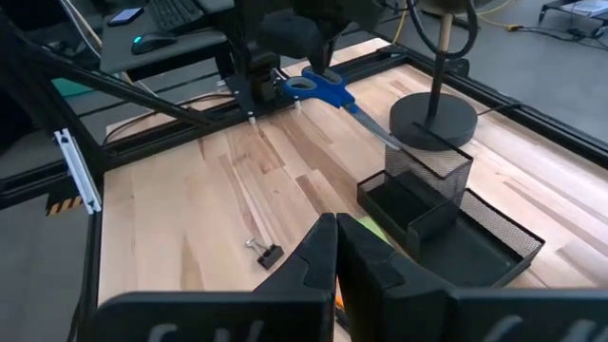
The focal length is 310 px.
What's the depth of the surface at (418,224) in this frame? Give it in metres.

0.37 metres

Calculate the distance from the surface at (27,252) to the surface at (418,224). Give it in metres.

2.05 metres

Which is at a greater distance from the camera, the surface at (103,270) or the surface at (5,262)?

the surface at (5,262)

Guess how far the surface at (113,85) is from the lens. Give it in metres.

0.52 metres

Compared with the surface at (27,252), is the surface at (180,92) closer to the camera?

nope

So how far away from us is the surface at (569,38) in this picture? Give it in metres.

2.63 metres

